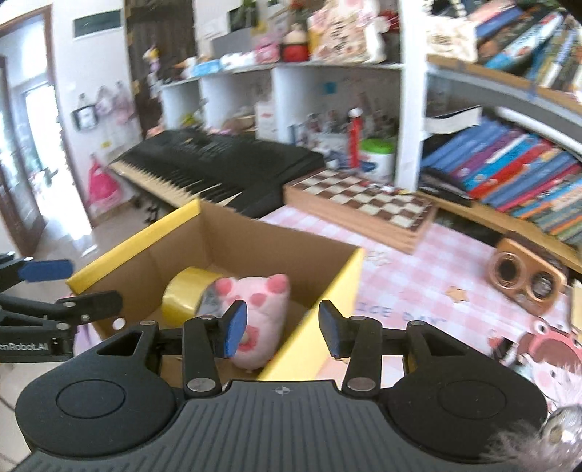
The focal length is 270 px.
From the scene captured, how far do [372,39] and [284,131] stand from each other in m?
0.419

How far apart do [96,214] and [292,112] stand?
2145 mm

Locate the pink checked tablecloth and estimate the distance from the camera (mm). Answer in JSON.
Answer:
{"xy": [418, 268], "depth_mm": 382}

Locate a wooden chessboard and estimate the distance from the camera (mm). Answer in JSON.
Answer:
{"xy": [363, 203], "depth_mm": 468}

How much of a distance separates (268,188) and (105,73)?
7.219ft

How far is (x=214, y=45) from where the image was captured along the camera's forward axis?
0.955 m

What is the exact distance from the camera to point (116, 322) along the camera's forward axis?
0.291m

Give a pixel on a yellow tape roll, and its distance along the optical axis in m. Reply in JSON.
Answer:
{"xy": [181, 290], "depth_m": 0.265}

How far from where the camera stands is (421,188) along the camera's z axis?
0.506 meters

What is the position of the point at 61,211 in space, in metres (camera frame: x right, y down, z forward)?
(-2.325, -0.321, 2.162)

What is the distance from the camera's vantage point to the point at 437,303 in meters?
0.323

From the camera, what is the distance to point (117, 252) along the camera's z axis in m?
0.270

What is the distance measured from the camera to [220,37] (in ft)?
2.999

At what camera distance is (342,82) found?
29.93 inches

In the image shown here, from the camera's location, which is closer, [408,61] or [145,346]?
[145,346]

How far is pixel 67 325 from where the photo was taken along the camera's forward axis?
0.110 meters

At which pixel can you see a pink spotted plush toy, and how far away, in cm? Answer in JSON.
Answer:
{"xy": [260, 296], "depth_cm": 26.8}

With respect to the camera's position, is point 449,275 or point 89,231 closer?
point 449,275

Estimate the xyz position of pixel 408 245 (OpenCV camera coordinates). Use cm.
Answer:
(20.4, 0.7, 40.3)

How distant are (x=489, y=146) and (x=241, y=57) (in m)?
0.751

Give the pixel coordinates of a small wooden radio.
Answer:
(527, 279)

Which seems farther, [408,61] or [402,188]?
[402,188]
